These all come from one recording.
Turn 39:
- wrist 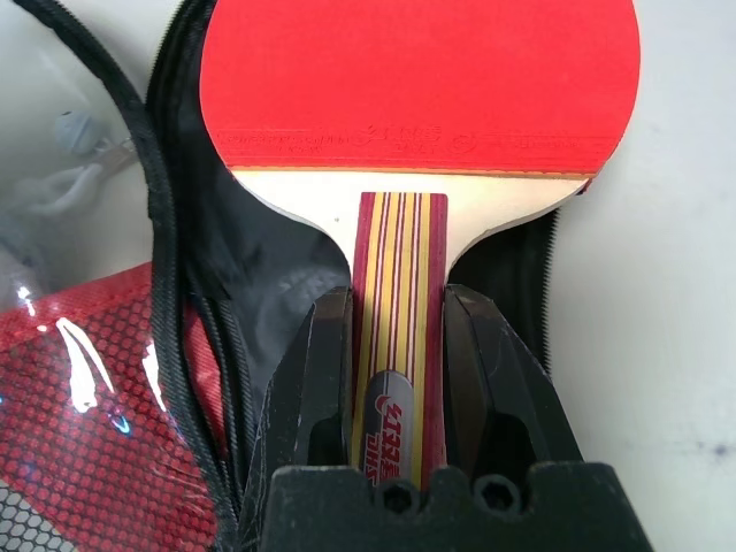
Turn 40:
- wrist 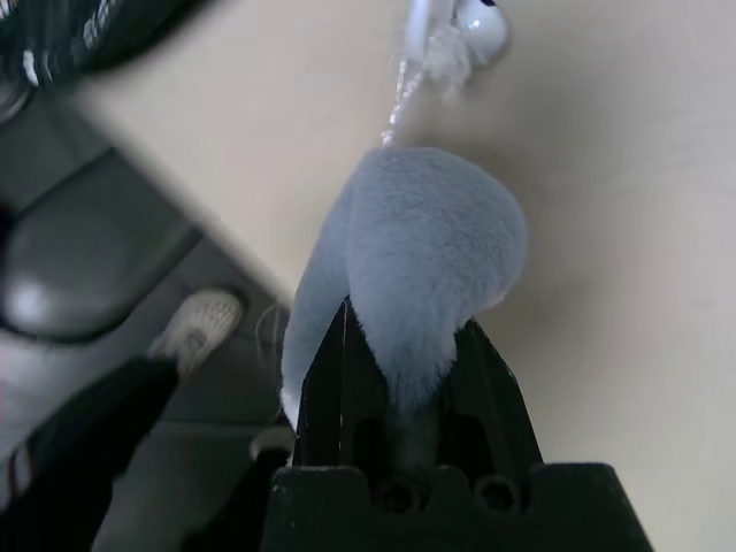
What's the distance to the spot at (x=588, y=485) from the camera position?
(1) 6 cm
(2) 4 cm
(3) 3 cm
1
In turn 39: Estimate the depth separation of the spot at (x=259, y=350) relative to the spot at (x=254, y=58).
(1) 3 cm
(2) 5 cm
1
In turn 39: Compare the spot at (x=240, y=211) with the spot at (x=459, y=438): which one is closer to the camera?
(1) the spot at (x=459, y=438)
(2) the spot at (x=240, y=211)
1
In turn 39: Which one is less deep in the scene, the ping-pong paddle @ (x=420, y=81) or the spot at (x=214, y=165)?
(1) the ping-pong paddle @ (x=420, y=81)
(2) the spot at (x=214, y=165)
1
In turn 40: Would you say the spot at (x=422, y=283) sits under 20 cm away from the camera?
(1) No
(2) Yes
2
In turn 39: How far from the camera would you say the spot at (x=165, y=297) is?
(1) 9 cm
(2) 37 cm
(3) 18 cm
3
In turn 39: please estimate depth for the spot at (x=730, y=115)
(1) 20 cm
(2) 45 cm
1
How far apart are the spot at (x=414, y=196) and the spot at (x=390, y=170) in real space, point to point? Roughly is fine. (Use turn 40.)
1 cm.
